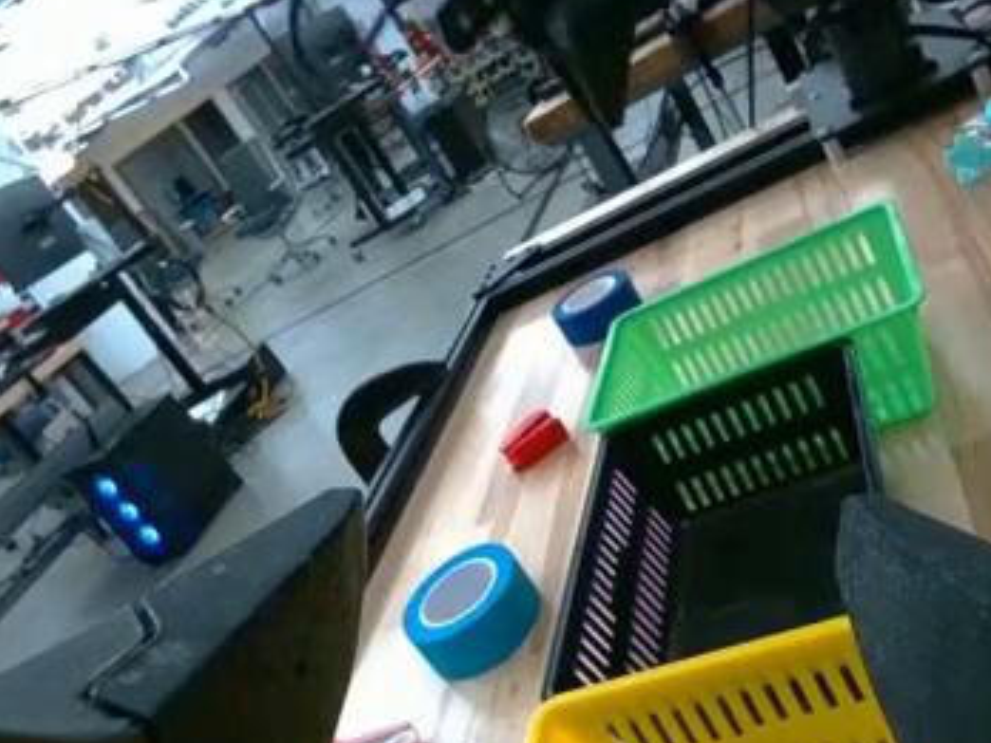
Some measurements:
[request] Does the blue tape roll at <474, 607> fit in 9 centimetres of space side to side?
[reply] yes
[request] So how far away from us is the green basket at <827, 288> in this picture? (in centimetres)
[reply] 45.9 centimetres
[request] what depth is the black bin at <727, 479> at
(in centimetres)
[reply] 40.1 centimetres
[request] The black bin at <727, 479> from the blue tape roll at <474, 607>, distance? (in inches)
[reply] 4.9 inches
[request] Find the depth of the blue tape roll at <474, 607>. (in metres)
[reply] 0.409 metres
